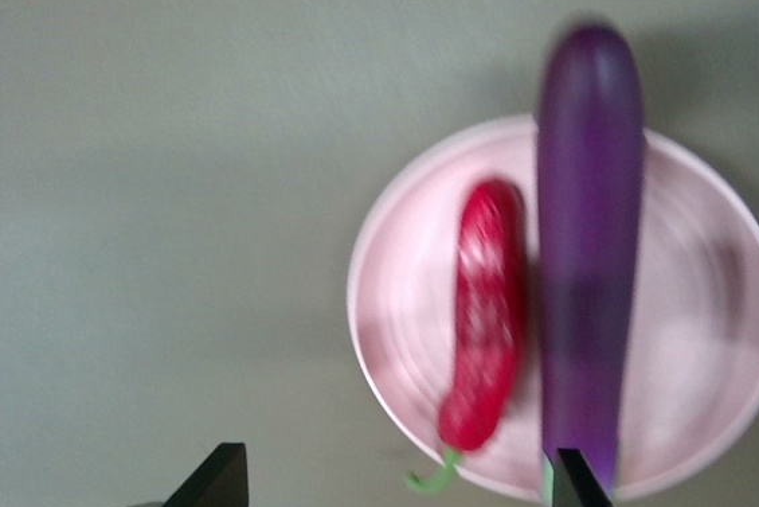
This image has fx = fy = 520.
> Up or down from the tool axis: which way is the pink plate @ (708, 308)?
up
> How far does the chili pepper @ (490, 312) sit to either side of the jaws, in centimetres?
right: 3.6 centimetres
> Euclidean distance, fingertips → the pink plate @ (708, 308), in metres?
0.164 metres
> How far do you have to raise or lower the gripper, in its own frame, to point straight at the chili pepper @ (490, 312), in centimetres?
up: 4.2 centimetres
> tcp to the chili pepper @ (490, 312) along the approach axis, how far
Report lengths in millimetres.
76 millimetres
